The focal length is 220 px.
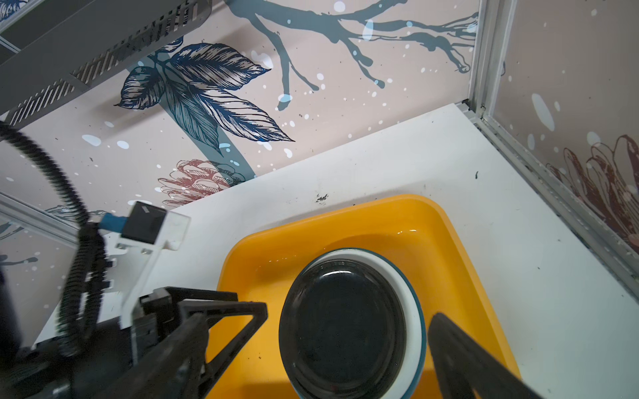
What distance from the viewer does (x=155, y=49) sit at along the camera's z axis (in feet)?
0.919

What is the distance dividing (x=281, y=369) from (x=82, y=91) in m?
0.449

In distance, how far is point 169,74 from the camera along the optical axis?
0.442m

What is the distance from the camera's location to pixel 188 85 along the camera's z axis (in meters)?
0.460

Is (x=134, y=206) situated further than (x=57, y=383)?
Yes

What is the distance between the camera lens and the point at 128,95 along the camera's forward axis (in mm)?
463

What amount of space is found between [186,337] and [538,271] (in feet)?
1.260

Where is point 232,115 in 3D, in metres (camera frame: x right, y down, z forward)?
(-0.195, -0.174, 0.510)

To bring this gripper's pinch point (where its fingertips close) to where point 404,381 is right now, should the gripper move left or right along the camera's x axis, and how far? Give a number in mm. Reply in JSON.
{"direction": "right", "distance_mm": 89}

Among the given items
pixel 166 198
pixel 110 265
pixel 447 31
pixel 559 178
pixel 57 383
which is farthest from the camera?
pixel 166 198

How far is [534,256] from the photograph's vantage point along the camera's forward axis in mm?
291

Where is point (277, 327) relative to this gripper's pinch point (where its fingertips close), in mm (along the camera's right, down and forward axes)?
(-66, 143, 262)

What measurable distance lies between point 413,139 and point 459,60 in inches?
6.66

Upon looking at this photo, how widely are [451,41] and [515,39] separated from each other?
0.322 ft

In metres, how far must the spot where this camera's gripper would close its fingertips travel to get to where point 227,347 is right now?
0.141

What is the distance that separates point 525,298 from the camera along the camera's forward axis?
27.1 cm

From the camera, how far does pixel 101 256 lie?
0.176m

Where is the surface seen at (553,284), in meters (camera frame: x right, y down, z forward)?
(0.285, 0.098, 0.269)

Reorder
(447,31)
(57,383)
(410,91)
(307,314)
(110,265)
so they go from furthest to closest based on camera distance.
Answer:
(410,91)
(447,31)
(307,314)
(110,265)
(57,383)

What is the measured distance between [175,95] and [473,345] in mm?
583

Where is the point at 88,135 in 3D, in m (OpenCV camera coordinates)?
(-0.528, -0.133, 0.513)

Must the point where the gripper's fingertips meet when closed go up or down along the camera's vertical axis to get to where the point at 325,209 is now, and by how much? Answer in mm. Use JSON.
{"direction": "up", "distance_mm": 27}

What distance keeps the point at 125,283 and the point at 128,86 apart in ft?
1.457

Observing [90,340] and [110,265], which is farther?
[110,265]

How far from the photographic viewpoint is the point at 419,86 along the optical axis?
1.613 feet

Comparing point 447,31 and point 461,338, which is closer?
point 461,338

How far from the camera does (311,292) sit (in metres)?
0.311
